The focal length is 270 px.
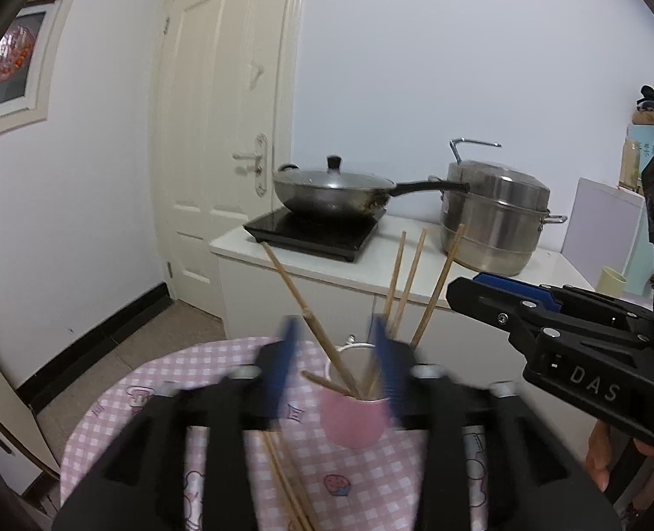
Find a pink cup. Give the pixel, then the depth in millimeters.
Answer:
[355, 425], 231 millimeters

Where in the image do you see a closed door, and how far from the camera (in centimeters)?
(221, 162), 106.1 centimeters

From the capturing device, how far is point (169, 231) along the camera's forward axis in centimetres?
138.0

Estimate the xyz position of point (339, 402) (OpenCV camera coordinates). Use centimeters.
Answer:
(1.0, 12.6, 22.2)

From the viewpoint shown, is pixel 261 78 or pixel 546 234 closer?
pixel 546 234

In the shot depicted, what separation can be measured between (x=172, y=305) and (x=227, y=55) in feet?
4.942

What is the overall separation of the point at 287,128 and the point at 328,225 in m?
0.513

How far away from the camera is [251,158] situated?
0.965 metres

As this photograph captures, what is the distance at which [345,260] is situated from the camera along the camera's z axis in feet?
1.837

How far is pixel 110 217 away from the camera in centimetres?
109.9

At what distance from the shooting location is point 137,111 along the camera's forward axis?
1033 millimetres

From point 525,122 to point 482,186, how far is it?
0.450 metres

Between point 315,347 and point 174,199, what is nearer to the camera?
point 315,347

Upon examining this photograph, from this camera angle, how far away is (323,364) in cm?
38.3

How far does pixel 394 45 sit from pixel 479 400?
975 mm

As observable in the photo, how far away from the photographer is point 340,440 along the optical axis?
0.257 metres

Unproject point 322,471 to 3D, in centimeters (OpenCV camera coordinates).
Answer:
(-0.8, 22.8, 23.0)

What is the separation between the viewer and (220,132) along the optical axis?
3.283 feet

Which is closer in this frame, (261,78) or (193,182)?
(261,78)

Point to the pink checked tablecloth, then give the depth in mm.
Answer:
(131, 403), 261 mm
